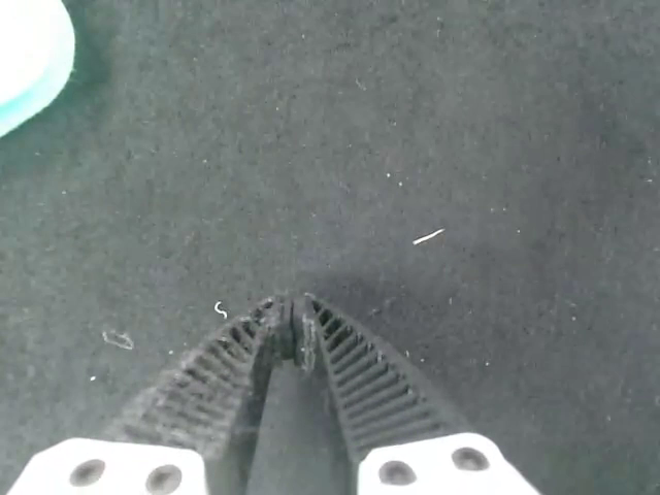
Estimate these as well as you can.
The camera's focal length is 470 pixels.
The spot at (393, 45) has a depth from the camera of 15.4 centimetres.
Comparing how far the spot at (529, 362) and the spot at (348, 432) are from the camera, the nearer is the spot at (348, 432).
The distance between the lens and the spot at (158, 63) is 15.0 centimetres.
The estimated distance from the spot at (529, 362) to the spot at (158, 63) is 15.1 centimetres.
The spot at (262, 25) has a depth from the camera of 15.3 centimetres.
The spot at (425, 472) sits 7.5 centimetres from the camera.
Seen from the camera, the spot at (437, 210) lies at a depth of 15.0 centimetres.
